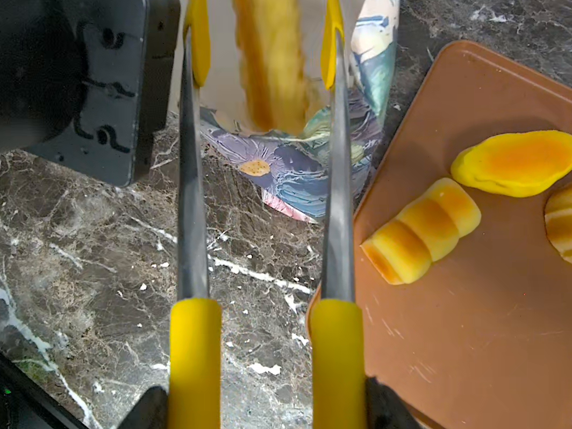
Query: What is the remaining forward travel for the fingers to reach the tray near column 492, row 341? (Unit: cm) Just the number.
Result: 19.9
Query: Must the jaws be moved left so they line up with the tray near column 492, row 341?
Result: no
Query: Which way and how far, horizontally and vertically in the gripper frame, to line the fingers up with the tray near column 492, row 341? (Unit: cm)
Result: 22.5 to the right, then 19.5 down
